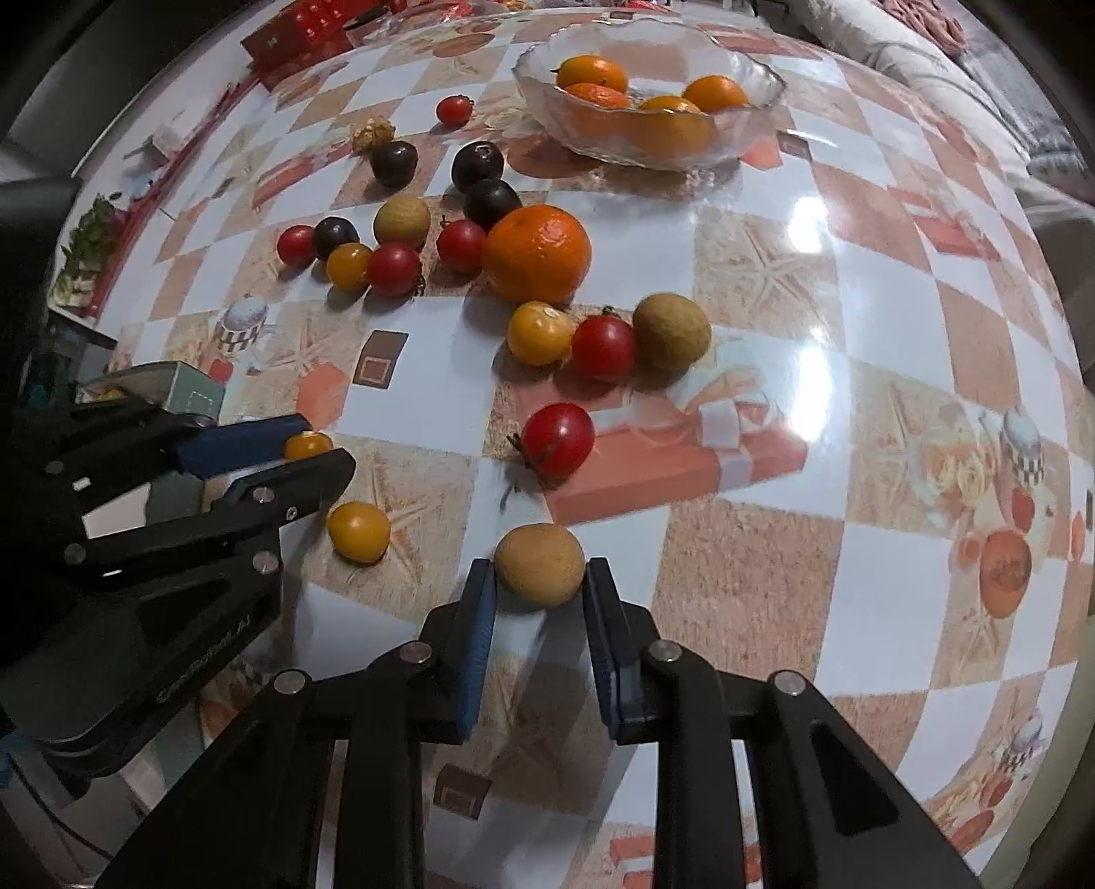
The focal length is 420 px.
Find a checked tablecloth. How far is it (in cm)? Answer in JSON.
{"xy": [856, 425], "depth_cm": 12.4}
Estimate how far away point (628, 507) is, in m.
0.135
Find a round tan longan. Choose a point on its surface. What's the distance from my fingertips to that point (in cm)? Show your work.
Where the fingertips would meet: at (541, 583), depth ≈ 12.9 cm
Round tan longan: at (539, 565), depth ≈ 11.2 cm
Forward = object depth - fingertip depth = 11.2 - 12.9 = -1.7 cm
Right of the fingertips ≈ -0.1 cm
Down from the fingertips ≈ -1.0 cm
Distance = sqrt(forward^2 + right^2 + down^2) = sqrt((-1.7)^2 + (-0.1)^2 + (-1.0)^2) = 2.0 cm
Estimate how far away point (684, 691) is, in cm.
6.2
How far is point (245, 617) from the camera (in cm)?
7.6
